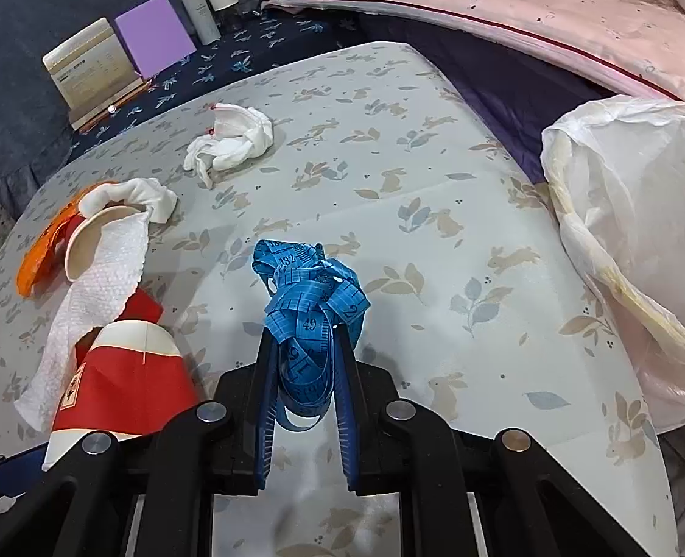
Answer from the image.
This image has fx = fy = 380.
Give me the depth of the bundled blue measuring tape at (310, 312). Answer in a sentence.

The depth is 4.6 inches.

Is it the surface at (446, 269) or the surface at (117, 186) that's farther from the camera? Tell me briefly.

Probably the surface at (117, 186).

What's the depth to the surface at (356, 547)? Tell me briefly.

5.2 inches from the camera.

